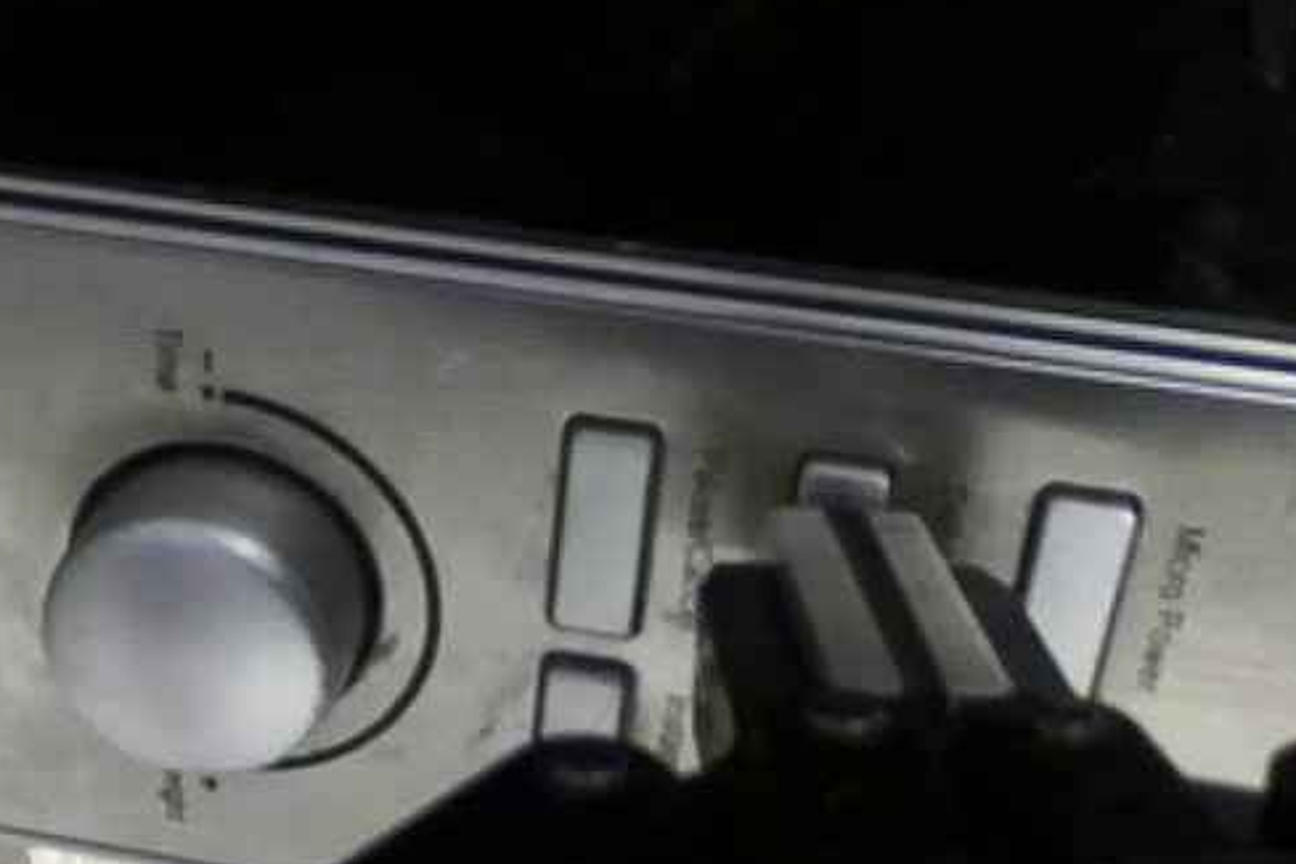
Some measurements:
Question: Is the measured width of the round knob below 5 centimeters?
1: Yes
2: No
Answer: 1

Question: Image-space vertical direction needed to move the microwave seen at 1199,22 onto the small button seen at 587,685: up or down?
1: down
2: up
Answer: 1

Question: is the round knob down or up from the microwave seen at 1199,22 in the photo? select one
1: down
2: up
Answer: 1

Question: In this photo, with respect to the round knob, does the microwave seen at 1199,22 appear left or right?
1: left
2: right
Answer: 2

Question: With the small button as the goal, is the required motion of the microwave seen at 1199,22 to the left or to the right in the image?
1: right
2: left
Answer: 2

